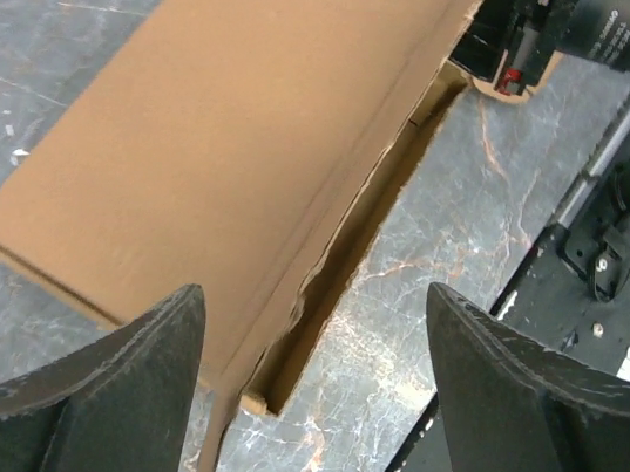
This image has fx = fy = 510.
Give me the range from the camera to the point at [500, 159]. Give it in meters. 0.431m
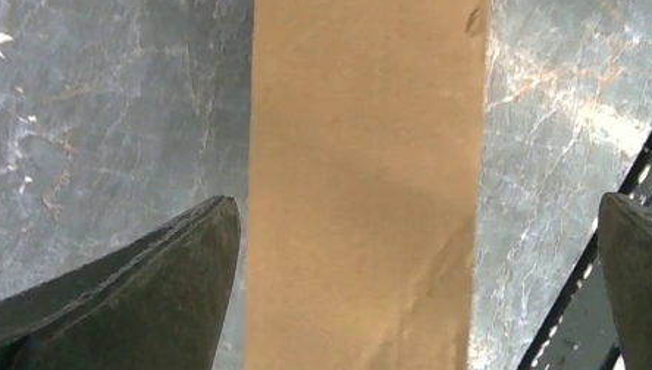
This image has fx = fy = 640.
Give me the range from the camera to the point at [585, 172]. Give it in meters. 0.354m
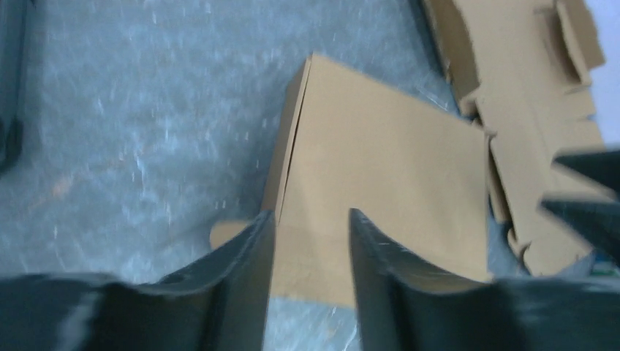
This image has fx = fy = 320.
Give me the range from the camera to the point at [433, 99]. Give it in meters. 0.474m
